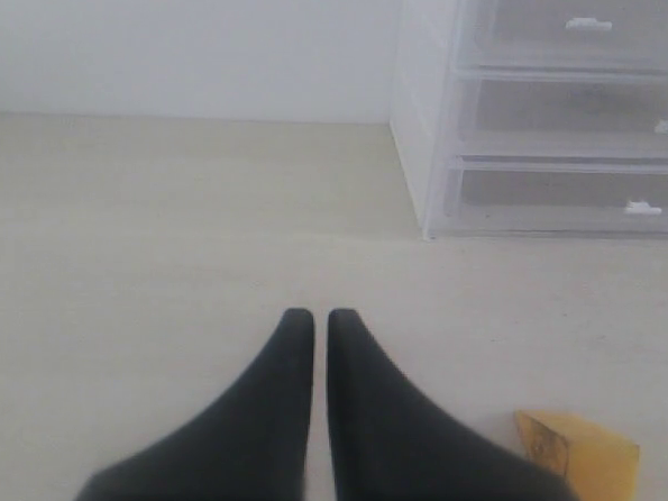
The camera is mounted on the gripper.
Check: pixel [262, 34] nearer than 100cm to camera? Write 1 for yes and 0 for no.
1
Now determine: pixel [384, 416] or pixel [65, 197], which is farther from the camera?
Pixel [65, 197].
Quick one: depth of pixel [154, 212]?
About 49.4cm.
Need depth of pixel [74, 367] from the camera.
About 34.9cm.
I need to know if pixel [527, 226] is closer than 30cm to the camera. Write 1 for yes and 0 for no.
0
distance pixel [65, 197] and pixel [154, 212]
About 8.9cm.
I want to know how far pixel [262, 34] is from pixel [428, 114].
About 24.8cm.
What's the straight distance from pixel [527, 226] over to pixel [384, 416]?
About 43.8cm.
